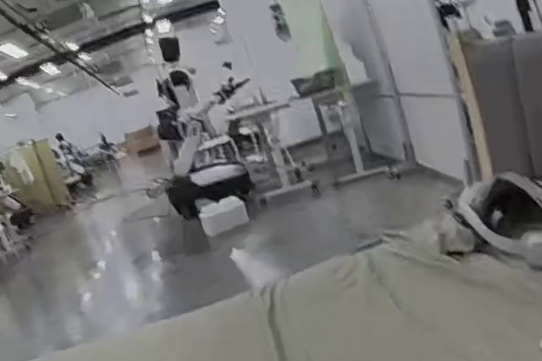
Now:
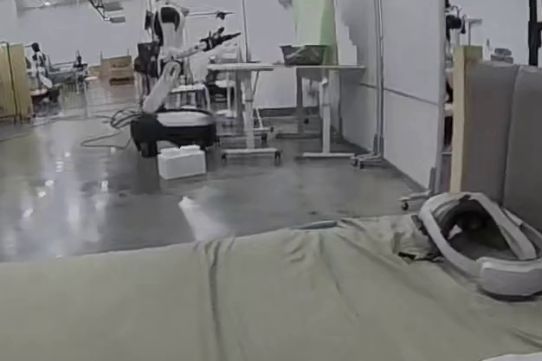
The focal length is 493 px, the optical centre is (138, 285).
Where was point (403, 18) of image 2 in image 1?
[399, 20]
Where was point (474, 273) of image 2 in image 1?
[523, 252]
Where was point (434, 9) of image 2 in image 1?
[423, 3]
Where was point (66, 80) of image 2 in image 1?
[96, 163]
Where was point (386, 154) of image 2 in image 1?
[419, 159]
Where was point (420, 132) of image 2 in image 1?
[445, 128]
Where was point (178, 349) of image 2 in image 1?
out of view
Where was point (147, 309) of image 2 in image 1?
out of view
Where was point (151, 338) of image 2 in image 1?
out of view
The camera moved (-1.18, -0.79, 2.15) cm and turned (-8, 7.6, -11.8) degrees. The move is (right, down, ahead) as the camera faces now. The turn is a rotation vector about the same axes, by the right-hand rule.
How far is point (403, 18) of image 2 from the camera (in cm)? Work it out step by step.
Same point in image 1: (399, 20)
Lens distortion: too large to triangulate
Depth ≈ 239.1 cm
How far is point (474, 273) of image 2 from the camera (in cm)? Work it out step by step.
Same point in image 1: (523, 252)
Lens distortion: too large to triangulate
Depth ≈ 66.4 cm
